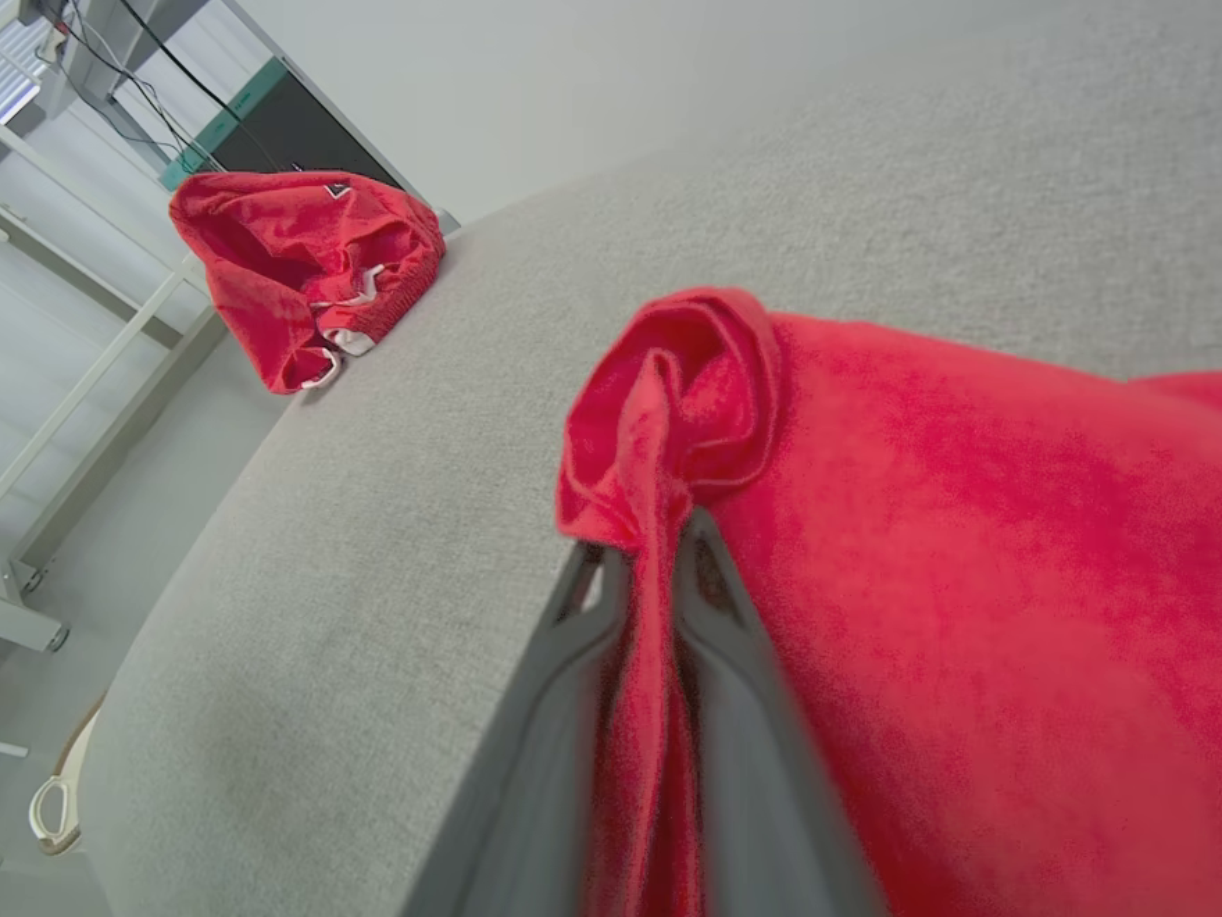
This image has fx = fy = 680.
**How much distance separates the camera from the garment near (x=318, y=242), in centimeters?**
45.2

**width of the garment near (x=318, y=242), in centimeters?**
14.7

